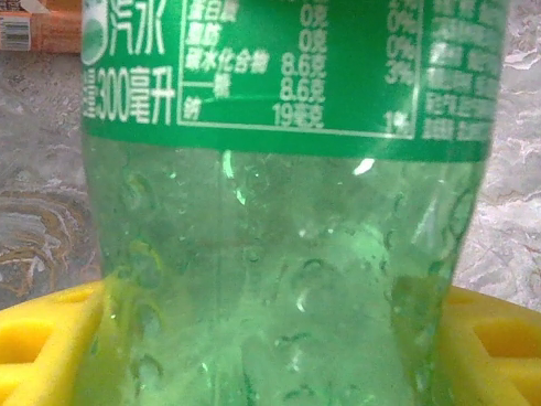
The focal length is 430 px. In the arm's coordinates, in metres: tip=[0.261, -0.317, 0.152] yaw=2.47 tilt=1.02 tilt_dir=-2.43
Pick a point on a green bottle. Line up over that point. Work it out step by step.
Green bottle: pixel (290, 107)
Spot straight below the gripper: (261, 304)
Gap right in the picture ≈ -0.012 m (measured in the arm's xy plane; from this camera angle, the point appears right of the landing spot)
Gap up in the picture ≈ 0.015 m
Picture right, in the arm's axes = (cos(yaw), sin(yaw)) = (cos(2.47), sin(2.47)) = (-0.783, 0.622)
Picture up, in the arm's axes = (-sin(yaw), cos(yaw)) = (-0.622, -0.783)
Move = gap right · picture right + gap up · picture up = -0.012 · (-0.783, 0.622) + 0.015 · (-0.622, -0.783) = (0.000, -0.019) m
Goal = tip + move = (0.261, -0.317) + (0.000, -0.019) = (0.261, -0.336) m
Length of the move = √(0.000² + (-0.019)²) = 0.019 m
Already lined up (within 0.02 m)? 0.019 < 0.02, so yes
